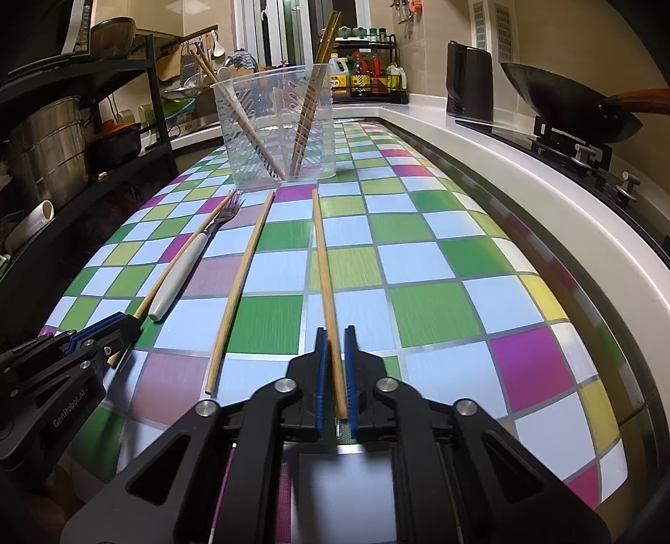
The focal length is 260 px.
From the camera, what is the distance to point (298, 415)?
0.069 m

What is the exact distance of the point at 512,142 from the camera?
30.1 centimetres

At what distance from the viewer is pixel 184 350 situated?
129mm

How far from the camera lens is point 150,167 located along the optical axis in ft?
2.602

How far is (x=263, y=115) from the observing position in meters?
0.264

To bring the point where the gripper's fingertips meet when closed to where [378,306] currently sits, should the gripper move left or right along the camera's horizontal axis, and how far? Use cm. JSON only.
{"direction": "right", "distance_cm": 2.5}

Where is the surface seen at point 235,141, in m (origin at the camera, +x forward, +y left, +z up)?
(0.282, 0.127, 0.171)

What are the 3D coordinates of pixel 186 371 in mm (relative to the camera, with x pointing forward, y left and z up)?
(118, 82, -54)

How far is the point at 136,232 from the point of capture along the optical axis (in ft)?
0.835

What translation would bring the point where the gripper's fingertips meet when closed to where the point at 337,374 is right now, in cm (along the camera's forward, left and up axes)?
(-1.5, 0.0, -1.1)

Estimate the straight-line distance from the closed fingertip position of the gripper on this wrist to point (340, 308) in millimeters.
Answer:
25

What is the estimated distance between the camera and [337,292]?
15.9 centimetres

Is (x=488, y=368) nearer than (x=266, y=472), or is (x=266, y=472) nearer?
(x=266, y=472)

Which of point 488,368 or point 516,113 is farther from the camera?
point 516,113

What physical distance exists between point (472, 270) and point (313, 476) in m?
0.157

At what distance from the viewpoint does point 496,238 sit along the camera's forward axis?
18.8 centimetres

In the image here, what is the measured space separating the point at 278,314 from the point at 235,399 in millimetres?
57

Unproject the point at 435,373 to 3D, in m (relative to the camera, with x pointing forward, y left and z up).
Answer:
(0.110, -0.048, -0.048)

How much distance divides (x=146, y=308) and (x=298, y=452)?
0.496 ft

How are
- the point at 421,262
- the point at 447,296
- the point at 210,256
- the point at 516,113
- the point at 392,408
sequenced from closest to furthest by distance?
the point at 392,408 < the point at 447,296 < the point at 421,262 < the point at 210,256 < the point at 516,113

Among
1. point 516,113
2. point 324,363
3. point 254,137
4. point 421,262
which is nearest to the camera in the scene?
point 324,363

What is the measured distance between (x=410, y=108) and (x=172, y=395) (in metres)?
0.992

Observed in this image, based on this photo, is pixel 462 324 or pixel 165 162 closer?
pixel 462 324

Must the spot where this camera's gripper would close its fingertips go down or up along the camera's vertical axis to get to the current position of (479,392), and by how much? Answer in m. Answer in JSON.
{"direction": "down", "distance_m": 0.020}

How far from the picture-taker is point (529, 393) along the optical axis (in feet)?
0.297

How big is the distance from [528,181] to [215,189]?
1.285 ft
